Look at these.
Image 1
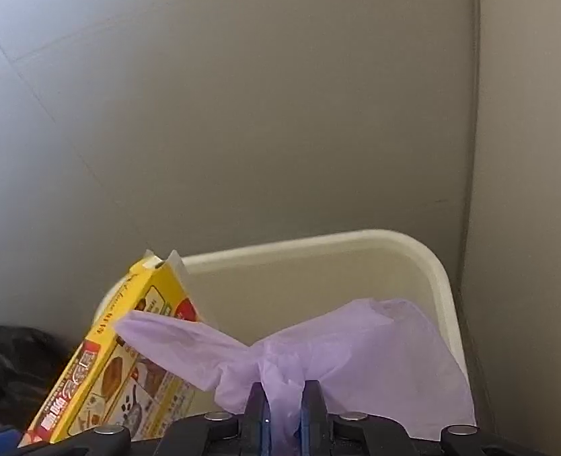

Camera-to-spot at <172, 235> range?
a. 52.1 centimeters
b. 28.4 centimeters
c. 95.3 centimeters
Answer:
a.
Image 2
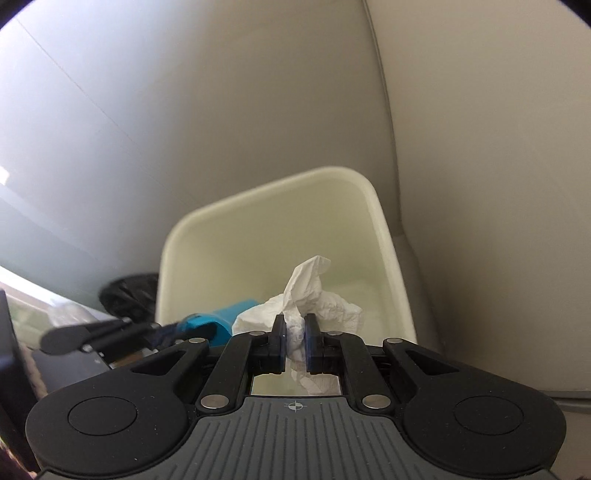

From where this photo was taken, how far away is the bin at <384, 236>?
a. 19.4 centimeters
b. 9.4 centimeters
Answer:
a.
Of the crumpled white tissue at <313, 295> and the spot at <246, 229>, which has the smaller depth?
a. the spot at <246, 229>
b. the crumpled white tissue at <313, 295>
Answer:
b.
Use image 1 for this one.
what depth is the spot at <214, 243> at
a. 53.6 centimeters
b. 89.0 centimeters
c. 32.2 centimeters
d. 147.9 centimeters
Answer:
a.
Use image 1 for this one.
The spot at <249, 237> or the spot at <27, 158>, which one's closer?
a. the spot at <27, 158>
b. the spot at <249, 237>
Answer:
a.
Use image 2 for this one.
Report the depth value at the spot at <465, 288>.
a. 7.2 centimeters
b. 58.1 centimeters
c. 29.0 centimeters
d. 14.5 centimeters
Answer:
c.
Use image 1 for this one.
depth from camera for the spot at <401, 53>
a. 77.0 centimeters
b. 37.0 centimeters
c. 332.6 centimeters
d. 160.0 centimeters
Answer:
b.
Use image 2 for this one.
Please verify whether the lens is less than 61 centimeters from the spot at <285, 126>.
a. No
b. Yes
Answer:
b.
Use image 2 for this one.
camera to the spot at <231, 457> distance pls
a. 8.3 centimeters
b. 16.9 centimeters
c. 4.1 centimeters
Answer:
c.
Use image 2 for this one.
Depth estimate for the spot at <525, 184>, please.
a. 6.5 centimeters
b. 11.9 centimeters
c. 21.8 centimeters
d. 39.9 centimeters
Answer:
b.
